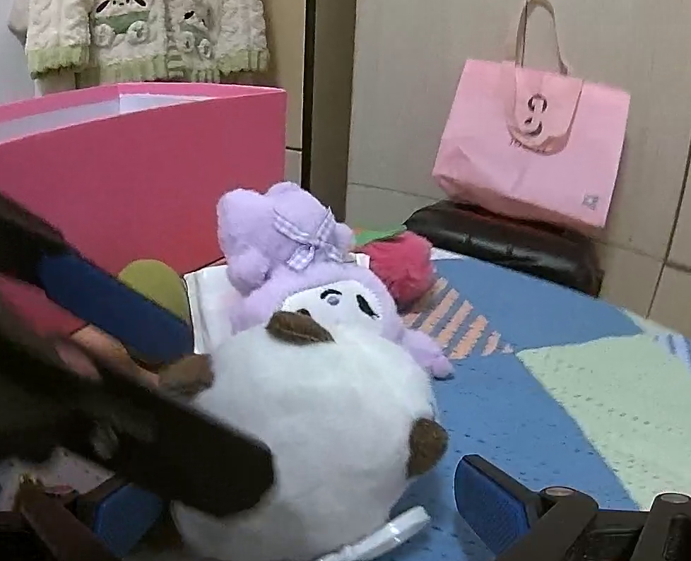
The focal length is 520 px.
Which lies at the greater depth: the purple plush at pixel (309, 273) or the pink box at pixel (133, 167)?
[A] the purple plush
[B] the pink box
B
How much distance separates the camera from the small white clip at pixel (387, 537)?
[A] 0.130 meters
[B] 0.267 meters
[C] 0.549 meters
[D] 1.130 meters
A
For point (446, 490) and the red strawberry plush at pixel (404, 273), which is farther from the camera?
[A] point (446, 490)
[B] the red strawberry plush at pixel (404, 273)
B
